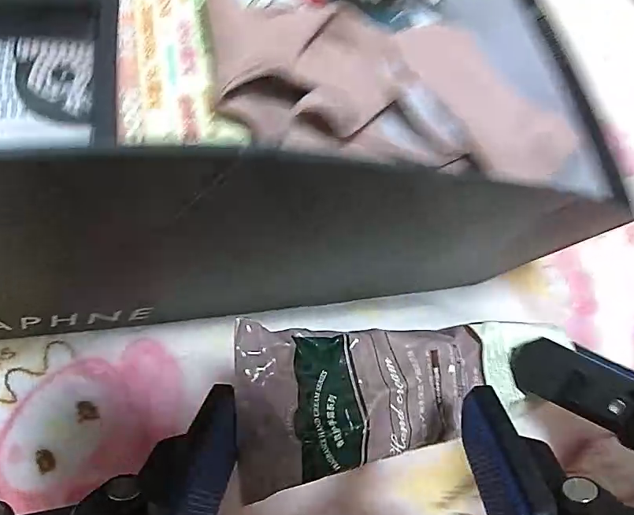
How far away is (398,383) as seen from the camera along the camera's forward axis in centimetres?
12.6

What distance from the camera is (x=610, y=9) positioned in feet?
1.550

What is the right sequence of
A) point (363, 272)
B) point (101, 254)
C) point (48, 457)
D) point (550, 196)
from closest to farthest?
1. point (101, 254)
2. point (48, 457)
3. point (550, 196)
4. point (363, 272)

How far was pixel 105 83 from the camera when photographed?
13.7 centimetres

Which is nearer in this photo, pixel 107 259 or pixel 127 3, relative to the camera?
pixel 107 259

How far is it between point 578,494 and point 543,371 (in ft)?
0.347

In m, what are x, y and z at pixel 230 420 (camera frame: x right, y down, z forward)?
(-0.020, 0.037, 0.105)

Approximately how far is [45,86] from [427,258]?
0.477ft

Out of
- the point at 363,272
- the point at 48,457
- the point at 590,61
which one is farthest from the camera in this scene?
the point at 590,61

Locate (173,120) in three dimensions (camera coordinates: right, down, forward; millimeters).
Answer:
(-47, -45, 150)

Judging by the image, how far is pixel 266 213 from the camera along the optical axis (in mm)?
102

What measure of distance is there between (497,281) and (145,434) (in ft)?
0.682

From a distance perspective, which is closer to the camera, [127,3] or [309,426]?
[309,426]

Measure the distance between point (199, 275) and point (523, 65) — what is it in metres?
0.242

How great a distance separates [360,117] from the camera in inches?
7.29

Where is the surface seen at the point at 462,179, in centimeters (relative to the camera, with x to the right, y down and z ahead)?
(3.6, -1.9, 11.4)

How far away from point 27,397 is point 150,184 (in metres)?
0.095

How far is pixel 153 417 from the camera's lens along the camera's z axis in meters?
0.146

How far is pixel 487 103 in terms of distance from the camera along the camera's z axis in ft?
0.740

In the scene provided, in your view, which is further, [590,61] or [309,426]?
[590,61]

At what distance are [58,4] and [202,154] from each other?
0.101m

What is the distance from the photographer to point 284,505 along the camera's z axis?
0.535ft

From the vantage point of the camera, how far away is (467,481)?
0.206 metres
